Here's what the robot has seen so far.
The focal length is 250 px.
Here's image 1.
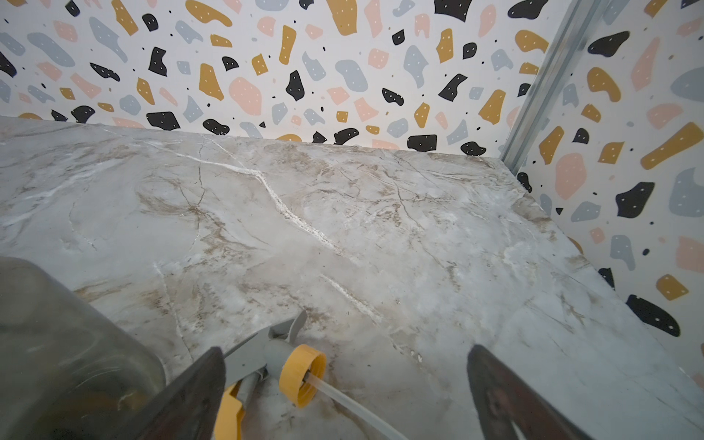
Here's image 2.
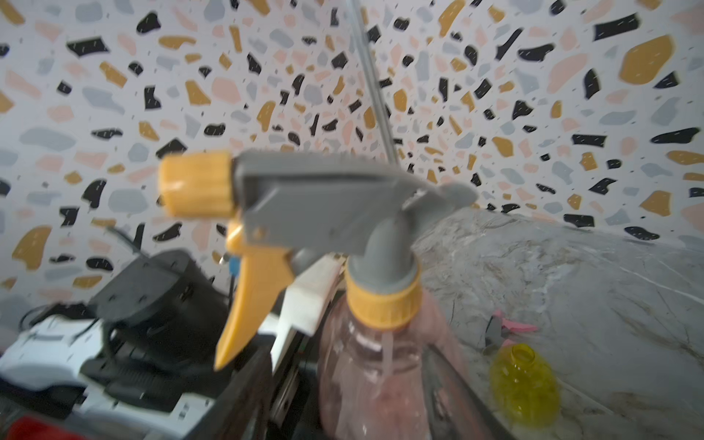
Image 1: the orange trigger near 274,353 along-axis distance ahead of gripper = 46 millimetres
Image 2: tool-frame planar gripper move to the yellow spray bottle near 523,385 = 235 millimetres right, then 245 millimetres down
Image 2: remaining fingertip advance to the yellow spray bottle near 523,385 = 142 millimetres
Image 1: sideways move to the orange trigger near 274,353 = 49 millimetres left
